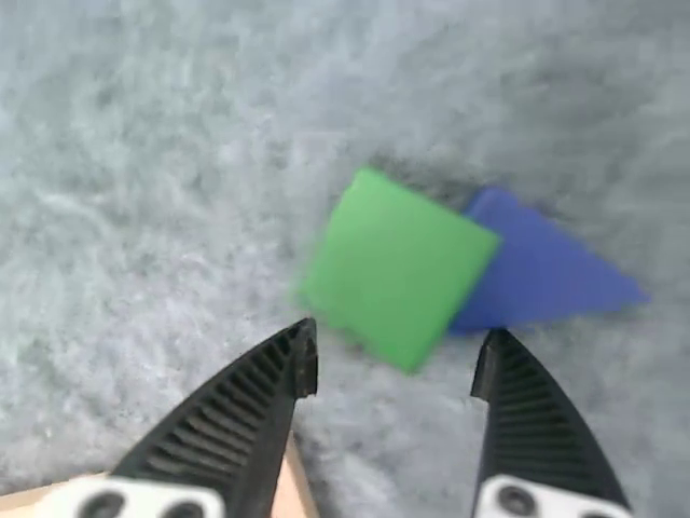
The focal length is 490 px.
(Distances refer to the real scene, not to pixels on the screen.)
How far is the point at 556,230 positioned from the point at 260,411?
7.5 cm

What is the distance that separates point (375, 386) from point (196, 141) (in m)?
0.078

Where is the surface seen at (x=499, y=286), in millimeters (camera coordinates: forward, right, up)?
(115, 38, -8)

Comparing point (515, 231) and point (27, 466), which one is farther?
point (27, 466)

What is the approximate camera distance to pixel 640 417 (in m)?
0.129

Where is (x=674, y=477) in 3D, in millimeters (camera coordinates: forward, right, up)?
(132, 91, -61)

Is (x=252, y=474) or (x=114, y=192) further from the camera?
(x=114, y=192)

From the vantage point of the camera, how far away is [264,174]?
4.77 inches

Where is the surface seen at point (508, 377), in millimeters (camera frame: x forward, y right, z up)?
(101, 35, -26)

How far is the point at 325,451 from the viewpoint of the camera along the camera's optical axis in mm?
136

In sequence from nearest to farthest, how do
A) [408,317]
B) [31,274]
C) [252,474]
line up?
[252,474] < [408,317] < [31,274]

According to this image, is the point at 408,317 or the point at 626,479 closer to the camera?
the point at 408,317

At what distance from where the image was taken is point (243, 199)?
0.123 meters

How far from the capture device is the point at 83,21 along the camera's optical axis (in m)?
0.116

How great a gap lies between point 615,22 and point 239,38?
0.085 meters

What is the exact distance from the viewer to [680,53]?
11.1cm

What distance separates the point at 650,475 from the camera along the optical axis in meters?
0.133

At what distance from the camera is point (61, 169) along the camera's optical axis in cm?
12.4

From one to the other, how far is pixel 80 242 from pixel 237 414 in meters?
0.069

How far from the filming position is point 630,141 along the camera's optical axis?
11.5cm

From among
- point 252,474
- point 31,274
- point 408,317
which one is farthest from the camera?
point 31,274

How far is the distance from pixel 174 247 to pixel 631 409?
127 mm

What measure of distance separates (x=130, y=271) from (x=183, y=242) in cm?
1.7
